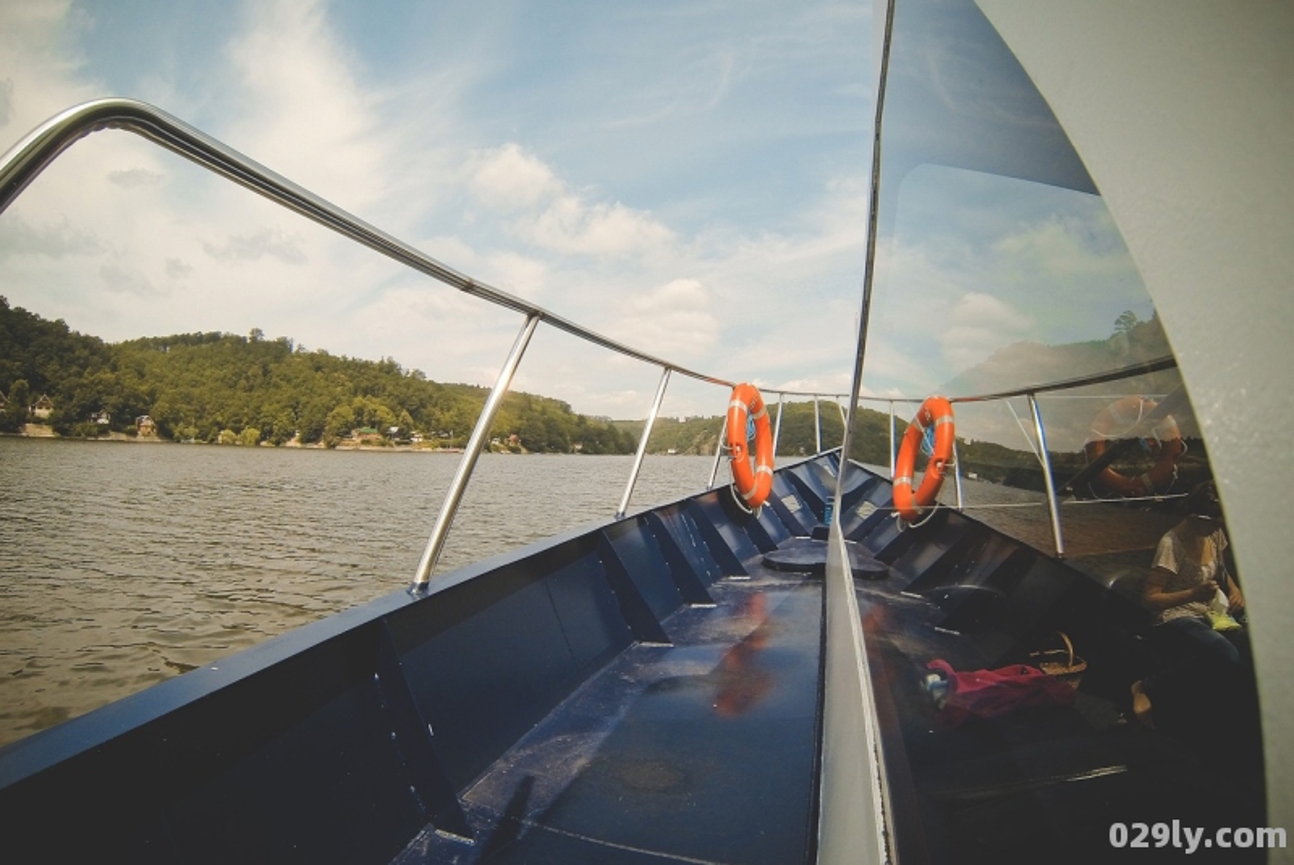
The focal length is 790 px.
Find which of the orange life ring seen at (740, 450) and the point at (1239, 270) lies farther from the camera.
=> The orange life ring seen at (740, 450)
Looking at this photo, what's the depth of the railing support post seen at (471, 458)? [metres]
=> 1.78 m
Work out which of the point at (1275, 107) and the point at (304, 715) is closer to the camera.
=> The point at (1275, 107)
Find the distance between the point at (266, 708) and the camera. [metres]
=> 1.18 m
